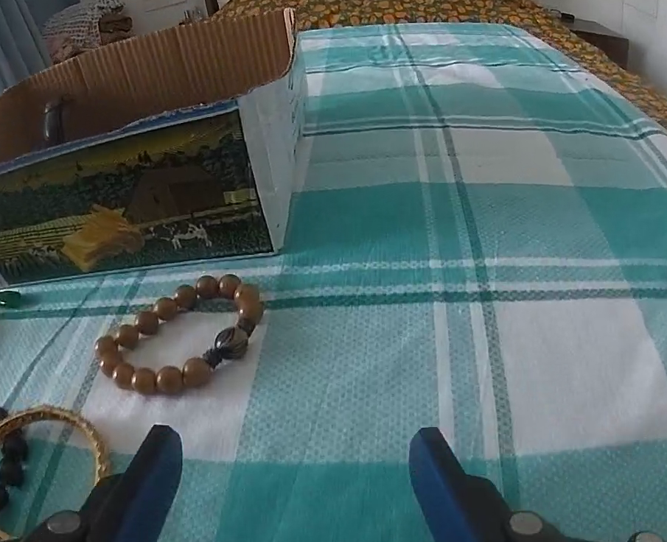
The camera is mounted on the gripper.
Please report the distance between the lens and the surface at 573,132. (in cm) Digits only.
31.2
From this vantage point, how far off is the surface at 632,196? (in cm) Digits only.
24.6
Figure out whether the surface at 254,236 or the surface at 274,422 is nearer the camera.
surface at 274,422
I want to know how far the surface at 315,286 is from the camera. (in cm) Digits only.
21.4
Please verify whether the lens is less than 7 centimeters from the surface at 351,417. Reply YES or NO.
NO
